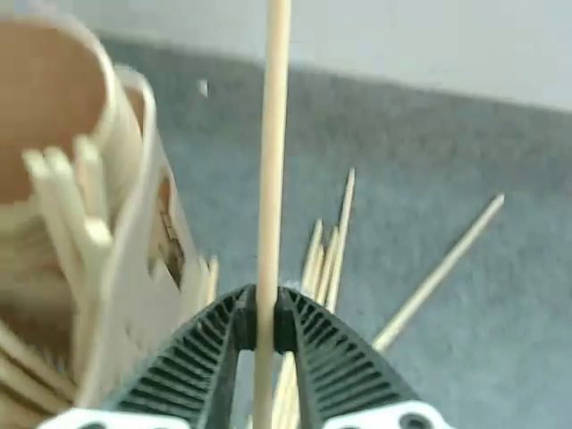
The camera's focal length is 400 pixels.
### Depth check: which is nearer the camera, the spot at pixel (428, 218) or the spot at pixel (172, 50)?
spot at pixel (428, 218)

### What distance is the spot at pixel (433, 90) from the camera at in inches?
15.3

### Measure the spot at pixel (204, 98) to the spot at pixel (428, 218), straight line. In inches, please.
8.7

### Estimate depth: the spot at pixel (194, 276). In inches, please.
10.0

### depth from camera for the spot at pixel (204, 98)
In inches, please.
14.4

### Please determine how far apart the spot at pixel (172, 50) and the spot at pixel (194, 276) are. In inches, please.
9.7

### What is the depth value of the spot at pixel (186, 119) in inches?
13.9

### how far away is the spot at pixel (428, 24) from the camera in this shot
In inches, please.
13.5

